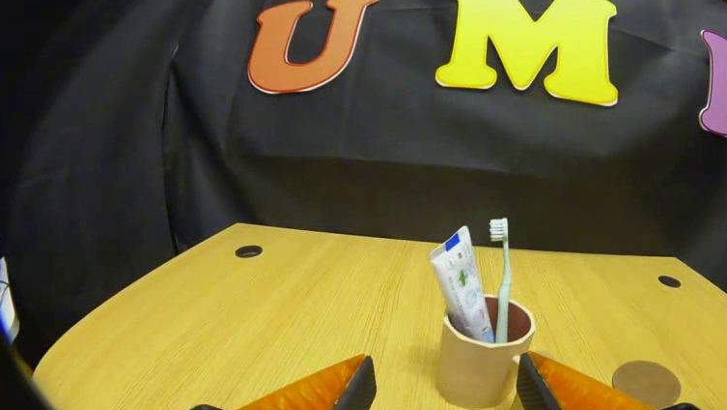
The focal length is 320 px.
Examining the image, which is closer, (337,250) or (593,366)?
(593,366)

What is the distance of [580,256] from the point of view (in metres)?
0.474

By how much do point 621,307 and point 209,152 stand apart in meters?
0.857

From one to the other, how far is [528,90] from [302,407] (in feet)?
1.862

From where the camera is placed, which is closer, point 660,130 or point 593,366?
point 593,366

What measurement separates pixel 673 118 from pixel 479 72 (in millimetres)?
410

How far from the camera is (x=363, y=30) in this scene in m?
0.526

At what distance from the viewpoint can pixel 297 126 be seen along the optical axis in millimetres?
586

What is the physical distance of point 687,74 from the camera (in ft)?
1.010

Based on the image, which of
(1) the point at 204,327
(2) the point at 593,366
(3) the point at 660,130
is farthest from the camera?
(3) the point at 660,130

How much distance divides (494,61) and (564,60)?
13.1 centimetres

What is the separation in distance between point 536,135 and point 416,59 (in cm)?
26.8

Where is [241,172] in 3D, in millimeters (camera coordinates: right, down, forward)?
(-271, -83, 640)

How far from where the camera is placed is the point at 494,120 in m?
0.480

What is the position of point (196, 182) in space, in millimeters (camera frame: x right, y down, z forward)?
(-411, -70, 669)

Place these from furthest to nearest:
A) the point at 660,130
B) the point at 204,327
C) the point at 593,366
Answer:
1. the point at 660,130
2. the point at 204,327
3. the point at 593,366

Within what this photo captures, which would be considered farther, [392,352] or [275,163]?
[275,163]

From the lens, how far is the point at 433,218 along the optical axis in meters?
0.553

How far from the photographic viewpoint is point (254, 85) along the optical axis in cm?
60.3

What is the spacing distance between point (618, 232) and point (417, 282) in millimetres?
424

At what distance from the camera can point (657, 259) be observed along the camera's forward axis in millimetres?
421

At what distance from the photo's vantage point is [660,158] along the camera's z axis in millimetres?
379

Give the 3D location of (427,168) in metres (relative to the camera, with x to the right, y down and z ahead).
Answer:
(0.109, -0.073, 0.530)
